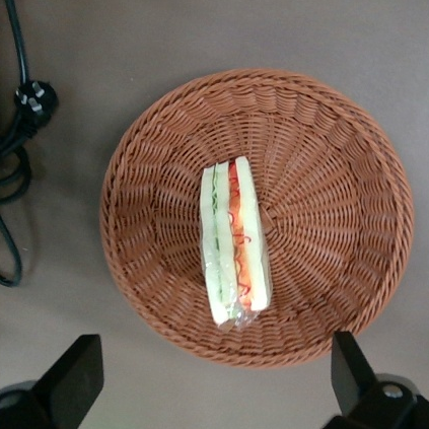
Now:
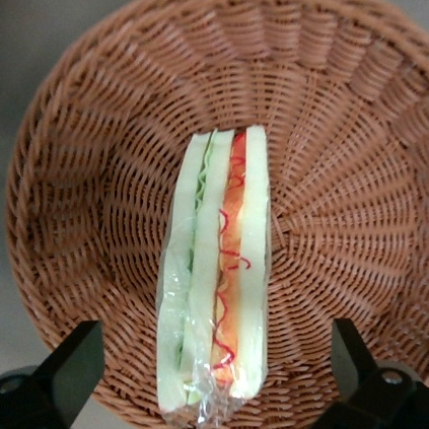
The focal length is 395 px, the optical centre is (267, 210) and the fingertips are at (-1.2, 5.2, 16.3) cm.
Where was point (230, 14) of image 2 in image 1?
[212, 97]
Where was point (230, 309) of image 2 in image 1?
[243, 265]
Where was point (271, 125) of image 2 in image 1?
[250, 153]
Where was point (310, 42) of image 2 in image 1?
[263, 100]
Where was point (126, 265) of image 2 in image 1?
[177, 259]
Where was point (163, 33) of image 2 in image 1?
[175, 115]
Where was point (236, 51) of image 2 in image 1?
[220, 112]
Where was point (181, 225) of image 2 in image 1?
[207, 225]
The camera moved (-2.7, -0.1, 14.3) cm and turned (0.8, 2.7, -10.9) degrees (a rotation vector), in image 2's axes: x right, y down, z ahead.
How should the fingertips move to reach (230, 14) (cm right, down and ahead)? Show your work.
Same point in image 1: (212, 97)
Lens distortion: small
With the camera's turn undone = (212, 97) rotated by (-0.8, -2.7, 10.9) degrees = (215, 92)
Shift in y = 92 - 14 = 78 px
Pixels from centre = 92 - 210 = -118 px
Depth = (focal length × move down - pixels from centre × move ahead) / shift = (395 × (-0.1) - (-118) × 14.3) / 78 = (-39.5 - (-1687.4)) / 78 = 1647.9 / 78 = 21.1 cm
Right of the camera = (x - centre x) × depth / focal length = (230 - 267) × 21.1 / 395 = -2.0 cm
Down from the camera = (y - centre y) × depth / focal length = (14 - 210) × 21.1 / 395 = -10.5 cm
From the fingertips = (right, down, depth) - fingertips = (-2.0, -10.5, 21.1) - (-1.2, 5.2, 16.3) = (-0.8, -15.7, 4.8) cm
Is that point where the fingertips would close? no
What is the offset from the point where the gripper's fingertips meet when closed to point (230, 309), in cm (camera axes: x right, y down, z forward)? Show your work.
Same point in image 1: (243, 265)
Lens distortion: small
With the camera's turn undone = (243, 265) rotated by (-0.8, -2.7, 10.9) degrees = (214, 264)
Shift in y = 264 - 309 = -45 px
Pixels from centre = 264 - 210 = 54 px
Depth = (focal length × move down - pixels from centre × move ahead) / shift = (395 × (-0.1) - 54 × 14.3) / (-45) = (-39.5 - 772.2) / (-45) = -811.7 / (-45) = 18.0 cm
Right of the camera = (x - centre x) × depth / focal length = (230 - 267) × 18.0 / 395 = -1.7 cm
Down from the camera = (y - centre y) × depth / focal length = (309 - 210) × 18.0 / 395 = 4.5 cm
From the fingertips = (right, down, depth) - fingertips = (-1.7, 4.5, 18.0) - (-1.2, 5.2, 16.3) = (-0.5, -0.7, 1.7) cm
Is that point where the fingertips would close? no
